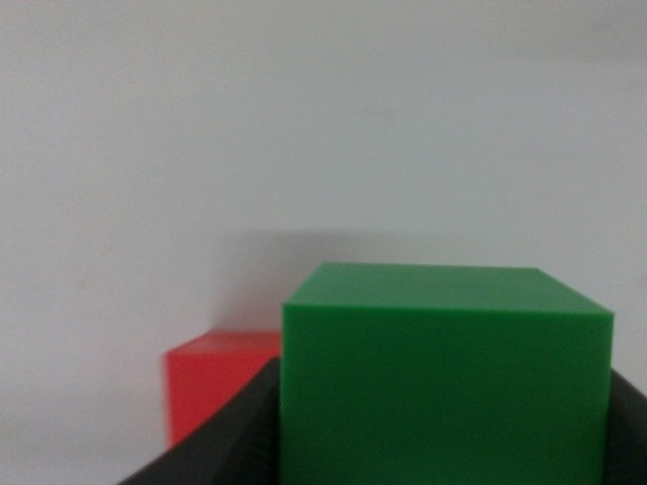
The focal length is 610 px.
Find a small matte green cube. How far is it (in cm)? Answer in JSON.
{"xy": [446, 357], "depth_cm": 9.1}
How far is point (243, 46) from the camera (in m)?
0.272
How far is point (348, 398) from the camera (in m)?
0.092
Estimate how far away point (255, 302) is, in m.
0.270
